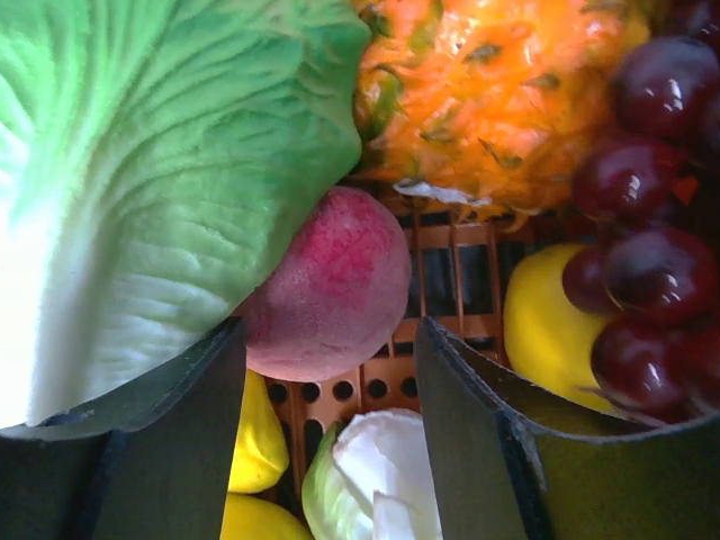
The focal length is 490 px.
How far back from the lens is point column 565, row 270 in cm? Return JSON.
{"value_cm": 14.2}
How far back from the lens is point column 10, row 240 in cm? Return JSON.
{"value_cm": 10.2}
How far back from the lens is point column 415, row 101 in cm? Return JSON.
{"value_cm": 13.5}
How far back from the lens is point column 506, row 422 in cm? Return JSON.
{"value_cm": 7.3}
